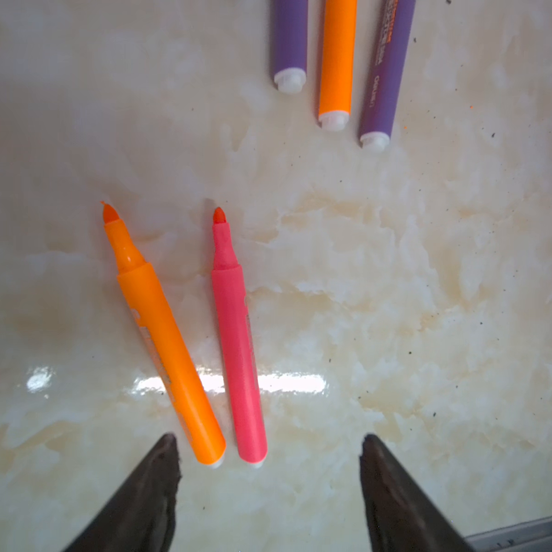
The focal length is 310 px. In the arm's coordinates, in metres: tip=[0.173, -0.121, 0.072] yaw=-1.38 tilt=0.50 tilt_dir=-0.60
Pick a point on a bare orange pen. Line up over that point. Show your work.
Bare orange pen: pixel (166, 344)
Spot straight below the gripper: (214, 366)
Error right in the image ~ -0.023 m
Error up in the image ~ 0.018 m
Image right, in the arm's axes = (cos(yaw), sin(yaw)) = (cos(-1.38), sin(-1.38)) = (0.190, -0.982)
Image up, in the arm's axes = (-sin(yaw), cos(yaw)) = (0.982, 0.190)
Move = error right * image right + error up * image up = -0.023 * (0.190, -0.982) + 0.018 * (0.982, 0.190) = (0.013, 0.026) m
Target = tip + move = (0.173, -0.121) + (0.013, 0.026) = (0.186, -0.095) m
Length of the move = sqrt(0.013**2 + 0.026**2) = 0.029 m
Lined up before moving (within 0.02 m)? 0.029 >= 0.02, so no
